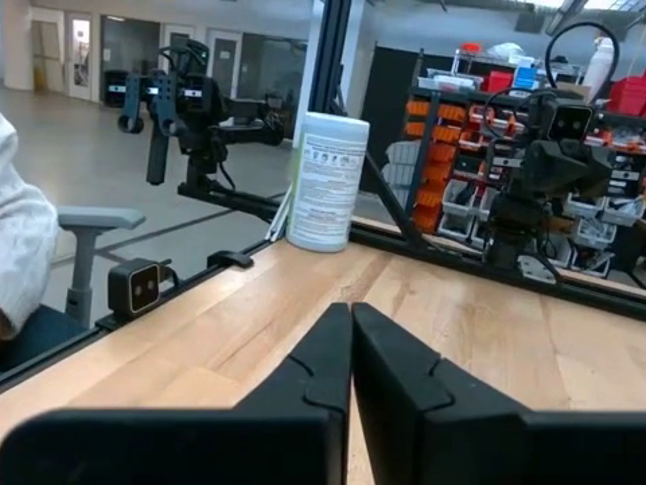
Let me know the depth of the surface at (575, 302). 70.0 cm.
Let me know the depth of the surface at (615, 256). 209.3 cm.
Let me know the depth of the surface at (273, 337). 45.0 cm.
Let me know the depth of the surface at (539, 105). 59.1 cm.
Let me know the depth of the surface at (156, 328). 42.4 cm.
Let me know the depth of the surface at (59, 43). 468.2 cm.
